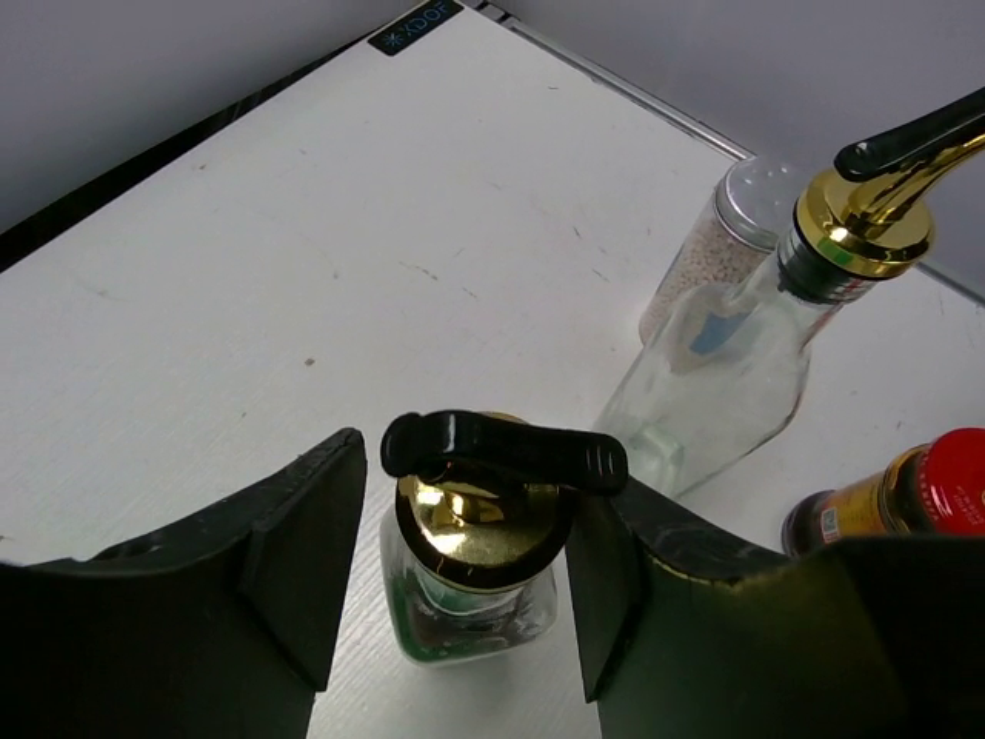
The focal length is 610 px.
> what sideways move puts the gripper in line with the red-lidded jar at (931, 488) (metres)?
Relative to the jaws, the side-to-side position of the red-lidded jar at (931, 488) is 0.209 m right.
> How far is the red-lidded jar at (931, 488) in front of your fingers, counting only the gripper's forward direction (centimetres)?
To be level with the red-lidded jar at (931, 488), the gripper must still advance 5.1 cm.
